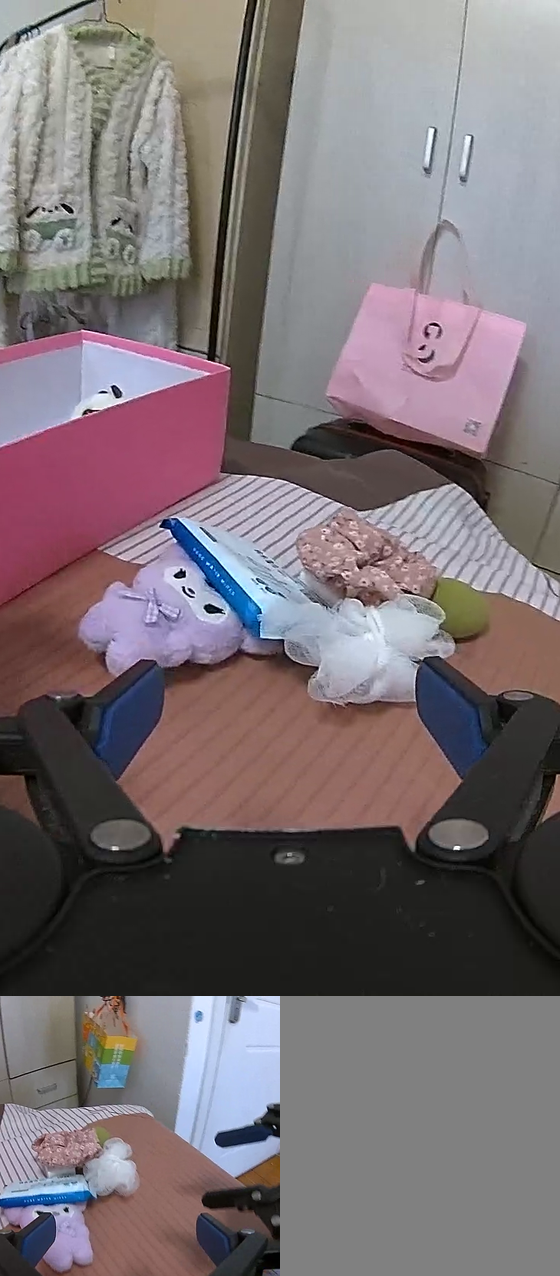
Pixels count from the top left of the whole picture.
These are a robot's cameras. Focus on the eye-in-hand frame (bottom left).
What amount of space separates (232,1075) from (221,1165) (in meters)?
0.455

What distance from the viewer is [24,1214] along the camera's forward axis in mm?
280

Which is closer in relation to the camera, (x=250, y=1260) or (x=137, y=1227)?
(x=250, y=1260)

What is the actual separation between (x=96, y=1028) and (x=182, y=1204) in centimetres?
71.4

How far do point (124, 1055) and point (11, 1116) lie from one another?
1.447 ft

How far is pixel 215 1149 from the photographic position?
109.9cm

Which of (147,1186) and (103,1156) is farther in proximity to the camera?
(147,1186)

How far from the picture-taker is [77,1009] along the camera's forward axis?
1.131m

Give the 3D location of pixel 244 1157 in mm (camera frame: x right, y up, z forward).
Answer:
(532, -104, 1318)

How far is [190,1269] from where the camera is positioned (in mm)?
278

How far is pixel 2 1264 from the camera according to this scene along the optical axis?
6.8 centimetres

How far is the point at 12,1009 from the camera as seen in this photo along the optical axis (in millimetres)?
909

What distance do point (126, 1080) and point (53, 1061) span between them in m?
0.398

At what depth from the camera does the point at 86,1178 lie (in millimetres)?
332

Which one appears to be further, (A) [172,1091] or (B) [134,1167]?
(A) [172,1091]

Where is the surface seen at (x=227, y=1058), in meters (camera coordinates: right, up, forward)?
(0.292, 0.261, 0.852)

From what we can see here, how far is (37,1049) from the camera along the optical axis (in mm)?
1078
